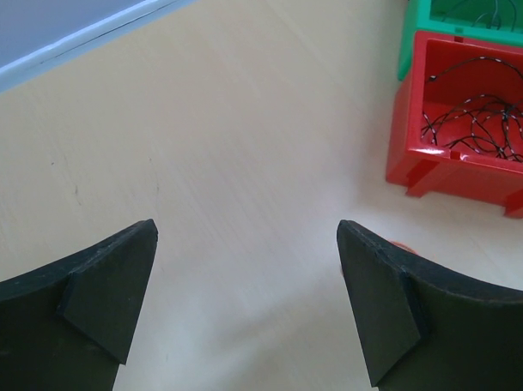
Does the TCP fall short of the red plastic bin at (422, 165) after 21 cm along its heading?
a. Yes
b. No
b
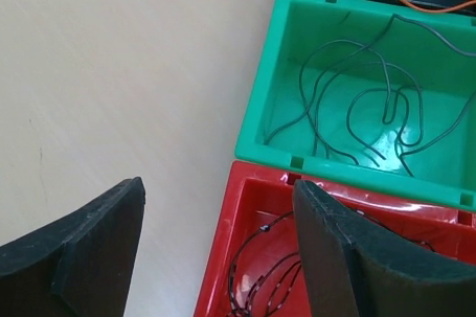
Does the TCP fall short of the red plastic bin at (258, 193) after 2 cm along its heading?
a. Yes
b. No
a
